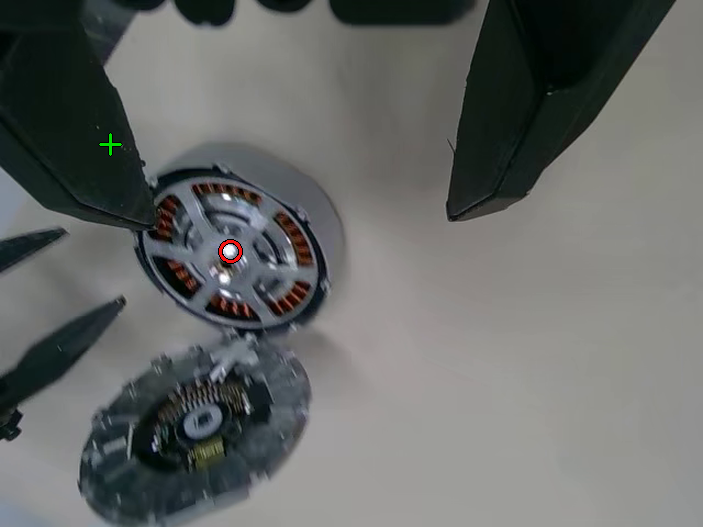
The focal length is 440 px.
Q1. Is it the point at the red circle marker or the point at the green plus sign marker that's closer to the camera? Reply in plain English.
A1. When the point at the red circle marker and the point at the green plus sign marker are compared by distance to the camera, the closer is the point at the green plus sign marker.

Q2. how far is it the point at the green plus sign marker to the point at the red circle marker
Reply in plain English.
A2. The distance of the point at the green plus sign marker from the point at the red circle marker is about 9.2cm.

